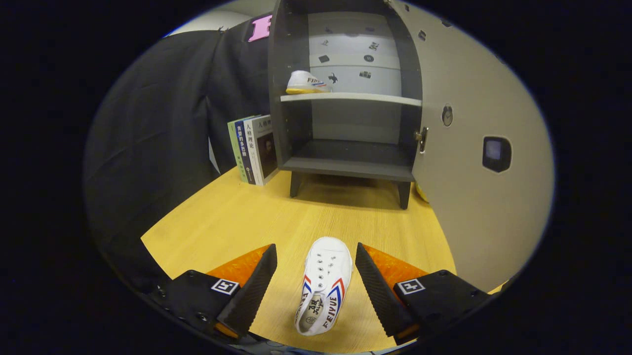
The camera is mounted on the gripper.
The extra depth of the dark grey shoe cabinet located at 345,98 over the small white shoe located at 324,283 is 93 millimeters.
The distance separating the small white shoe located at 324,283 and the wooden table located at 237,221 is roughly 287 millimeters.
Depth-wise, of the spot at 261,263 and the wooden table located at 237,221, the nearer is the spot at 261,263.
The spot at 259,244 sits 310 millimeters from the camera.
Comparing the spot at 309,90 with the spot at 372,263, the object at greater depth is the spot at 309,90.
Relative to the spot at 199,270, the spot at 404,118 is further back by 224 millimeters.
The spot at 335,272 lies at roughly 212 millimeters from the camera.
